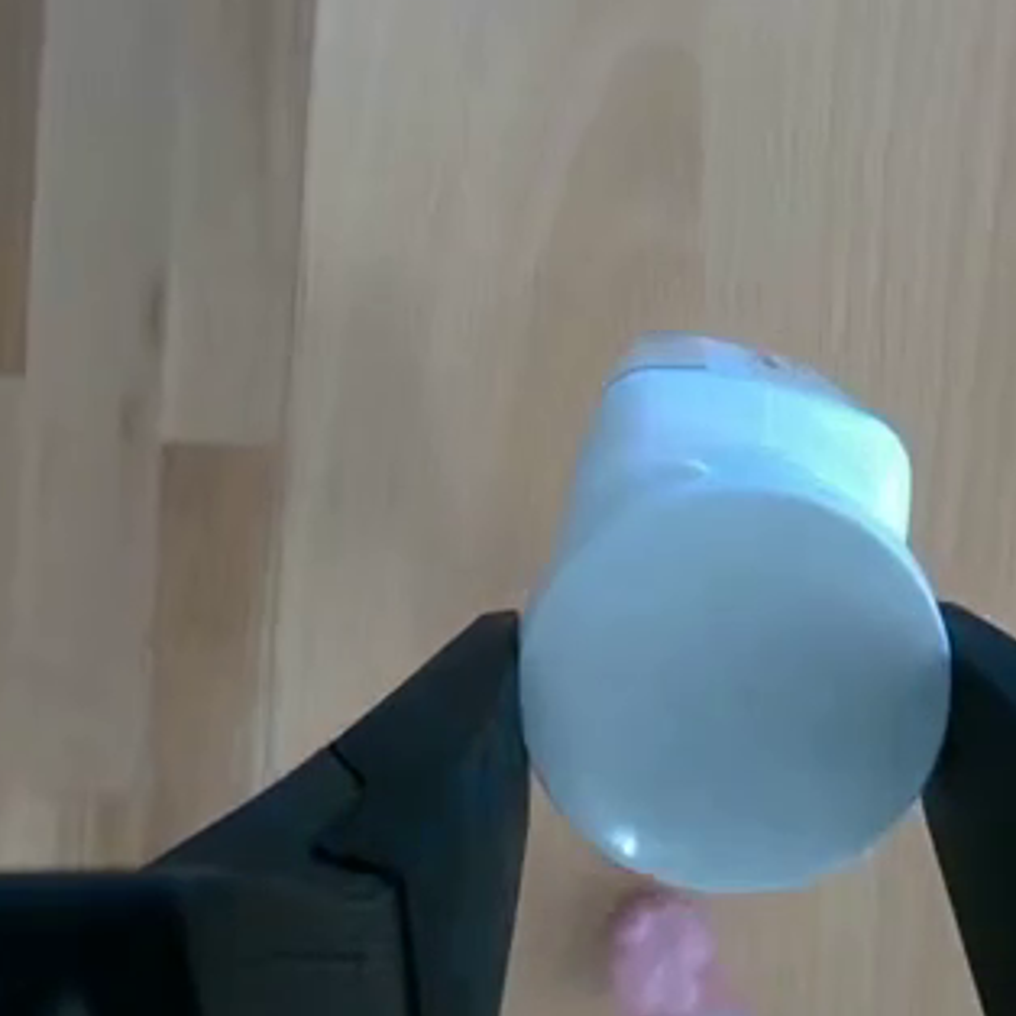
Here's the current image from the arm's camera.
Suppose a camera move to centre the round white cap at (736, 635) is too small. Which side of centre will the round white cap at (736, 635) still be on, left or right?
right
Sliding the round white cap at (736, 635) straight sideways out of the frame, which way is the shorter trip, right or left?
right
